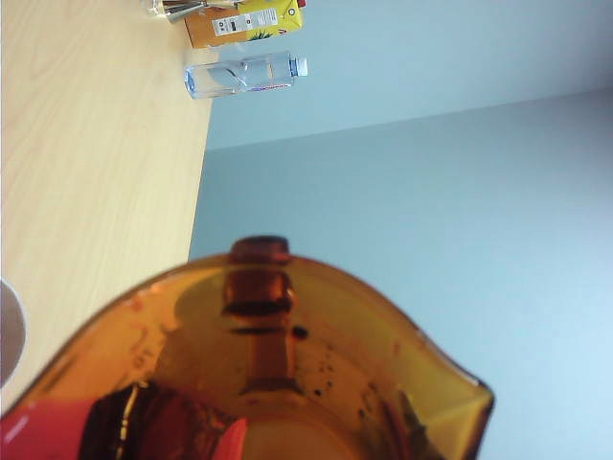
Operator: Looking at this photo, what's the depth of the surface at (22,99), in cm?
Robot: 40.9 centimetres
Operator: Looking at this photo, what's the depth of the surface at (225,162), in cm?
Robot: 256.2 centimetres
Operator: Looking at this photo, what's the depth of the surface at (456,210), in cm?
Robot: 210.2 centimetres
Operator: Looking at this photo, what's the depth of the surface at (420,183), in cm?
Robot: 224.1 centimetres
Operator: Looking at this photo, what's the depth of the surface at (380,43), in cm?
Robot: 213.7 centimetres
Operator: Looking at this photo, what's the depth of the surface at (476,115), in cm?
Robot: 245.1 centimetres
